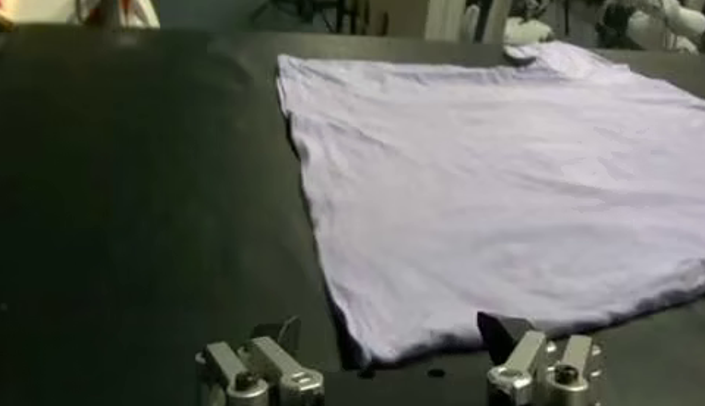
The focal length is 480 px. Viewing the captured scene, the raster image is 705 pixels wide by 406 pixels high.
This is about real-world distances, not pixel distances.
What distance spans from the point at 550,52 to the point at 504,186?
375mm

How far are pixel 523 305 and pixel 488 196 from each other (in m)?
0.116

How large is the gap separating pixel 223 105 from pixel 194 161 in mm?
101

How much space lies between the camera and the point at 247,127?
438 millimetres

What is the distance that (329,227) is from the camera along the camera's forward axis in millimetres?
334

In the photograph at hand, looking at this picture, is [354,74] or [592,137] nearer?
[592,137]

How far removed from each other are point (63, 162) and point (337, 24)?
3.140m

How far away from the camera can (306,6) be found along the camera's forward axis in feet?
11.239

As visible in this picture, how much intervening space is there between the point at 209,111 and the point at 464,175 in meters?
0.242

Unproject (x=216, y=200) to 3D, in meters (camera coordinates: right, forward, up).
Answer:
(-0.097, 0.349, 0.001)

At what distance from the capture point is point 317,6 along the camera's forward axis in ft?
11.403

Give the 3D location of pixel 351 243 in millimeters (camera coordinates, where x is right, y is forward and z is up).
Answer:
(0, 321, -27)

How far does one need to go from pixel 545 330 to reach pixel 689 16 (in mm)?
2008

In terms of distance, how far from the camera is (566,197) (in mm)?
388

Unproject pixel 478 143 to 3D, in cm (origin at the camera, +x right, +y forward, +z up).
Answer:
(11.9, 45.3, 5.6)

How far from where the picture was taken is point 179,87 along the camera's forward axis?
48.9cm

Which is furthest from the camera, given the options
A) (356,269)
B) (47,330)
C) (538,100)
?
(538,100)

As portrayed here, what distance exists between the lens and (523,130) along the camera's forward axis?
19.18 inches

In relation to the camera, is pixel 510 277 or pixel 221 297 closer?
pixel 221 297

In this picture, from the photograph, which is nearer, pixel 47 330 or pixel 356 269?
pixel 47 330

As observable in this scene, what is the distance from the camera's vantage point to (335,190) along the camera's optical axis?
369mm

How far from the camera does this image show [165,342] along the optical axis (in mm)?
249

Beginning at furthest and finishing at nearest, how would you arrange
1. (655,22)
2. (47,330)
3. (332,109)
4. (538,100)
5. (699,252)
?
1. (655,22)
2. (538,100)
3. (332,109)
4. (699,252)
5. (47,330)
